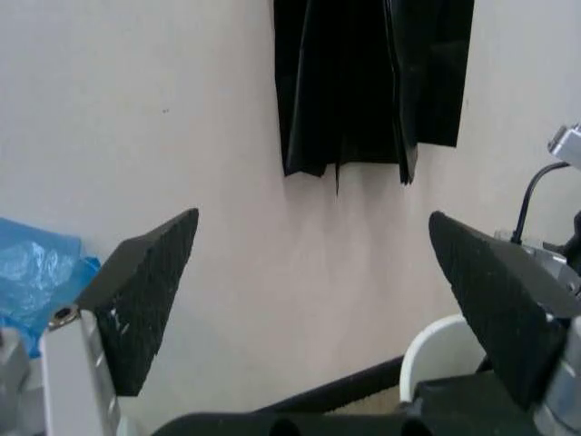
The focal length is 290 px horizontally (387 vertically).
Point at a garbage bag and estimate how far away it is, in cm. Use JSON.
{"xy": [369, 72], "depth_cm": 38.4}
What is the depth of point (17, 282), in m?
0.34
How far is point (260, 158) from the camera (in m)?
0.45
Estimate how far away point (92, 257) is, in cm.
41.9
